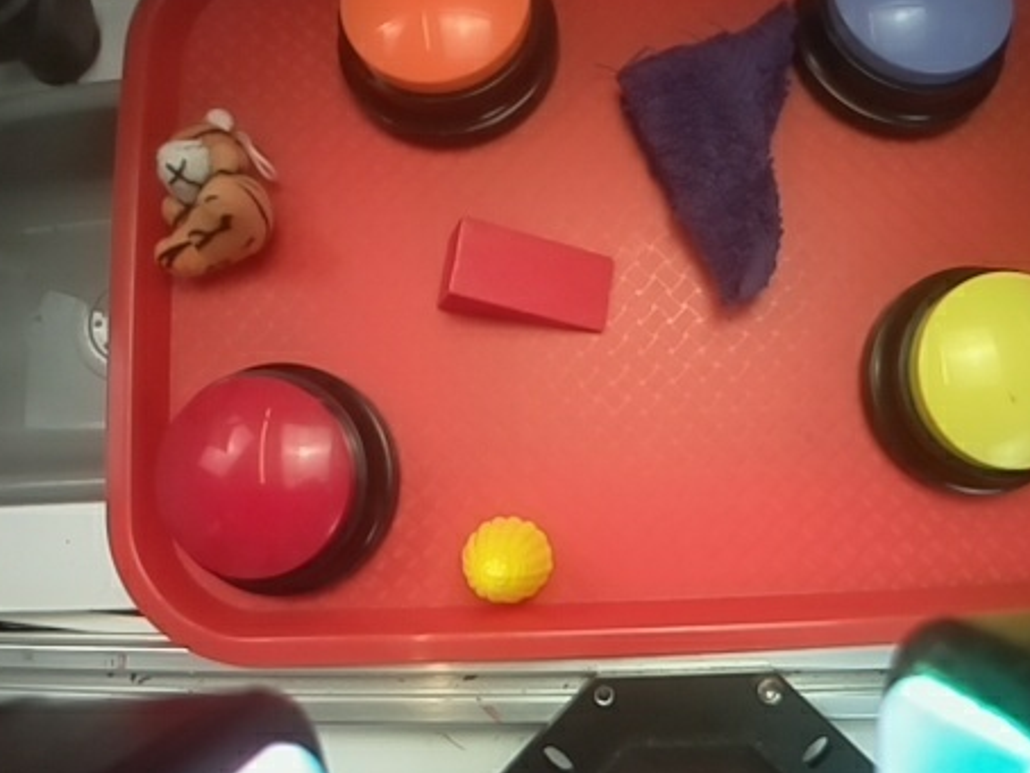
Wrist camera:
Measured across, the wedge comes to 3 centimetres.
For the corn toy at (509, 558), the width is 3 centimetres.
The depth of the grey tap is 26 centimetres.
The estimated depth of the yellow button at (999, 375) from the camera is 25 centimetres.
